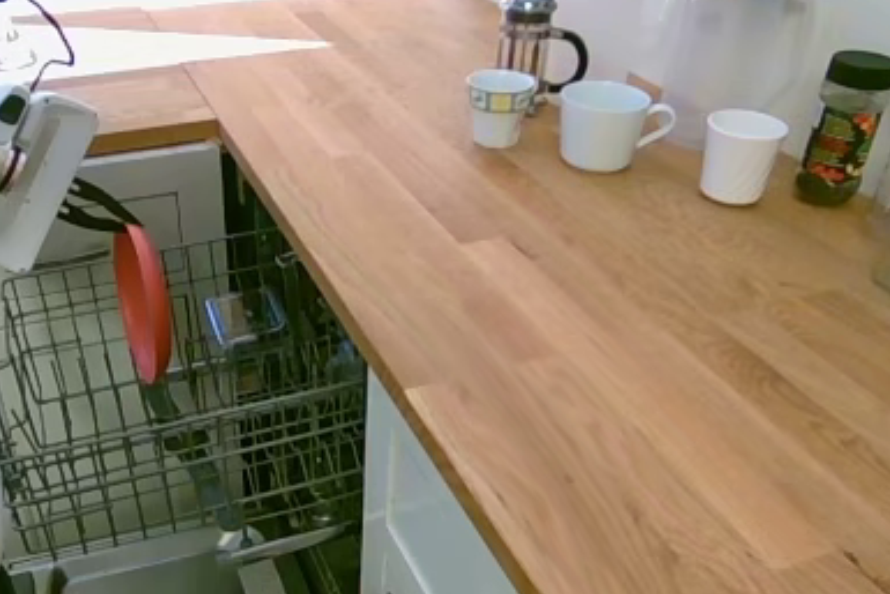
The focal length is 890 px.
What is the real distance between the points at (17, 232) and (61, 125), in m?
0.12
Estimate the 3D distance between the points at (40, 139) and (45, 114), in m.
0.03
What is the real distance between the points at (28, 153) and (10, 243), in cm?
10.0
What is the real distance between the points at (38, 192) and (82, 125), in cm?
8.7
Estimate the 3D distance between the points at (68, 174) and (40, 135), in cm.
5.1
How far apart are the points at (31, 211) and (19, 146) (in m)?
0.07
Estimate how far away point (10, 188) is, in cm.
95.4
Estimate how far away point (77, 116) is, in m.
0.97
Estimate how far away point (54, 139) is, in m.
0.96
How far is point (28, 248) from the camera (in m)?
0.98
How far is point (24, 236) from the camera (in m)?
0.97
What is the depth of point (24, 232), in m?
0.97
